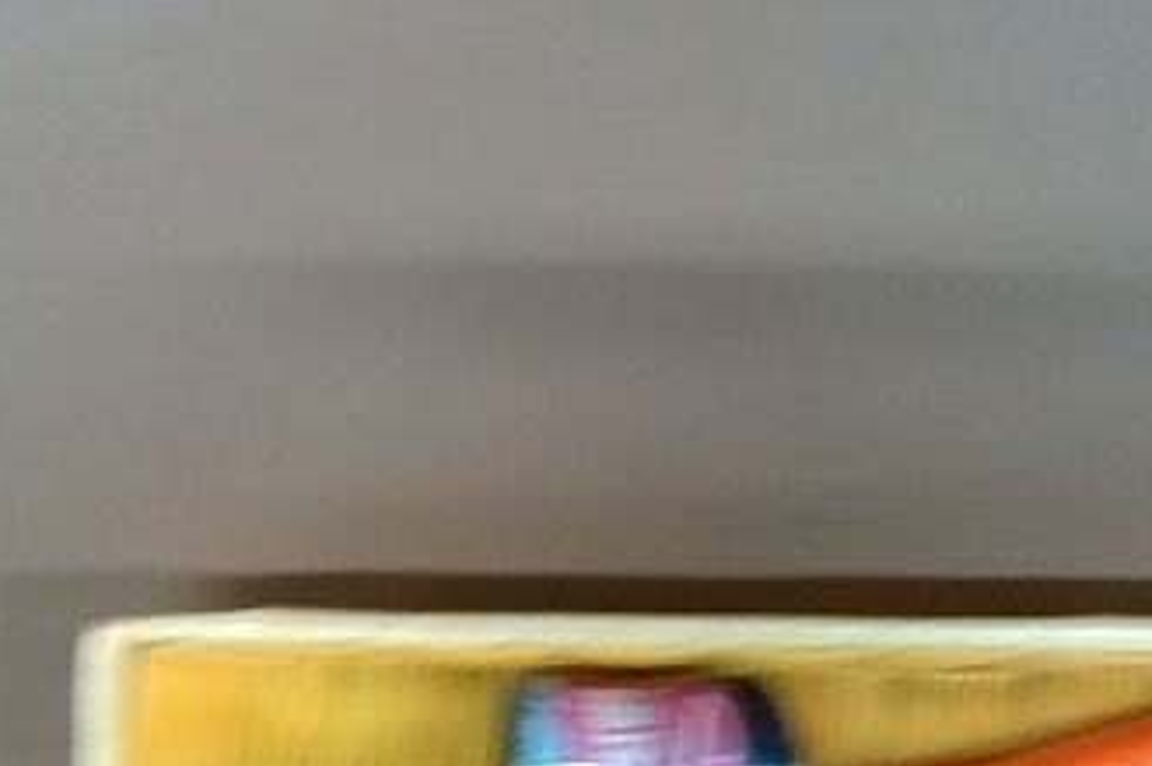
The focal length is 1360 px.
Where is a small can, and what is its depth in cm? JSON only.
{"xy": [611, 750], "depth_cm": 37.6}
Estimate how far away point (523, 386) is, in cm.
41.0
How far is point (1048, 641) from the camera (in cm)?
35.4
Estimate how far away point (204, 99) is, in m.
0.395
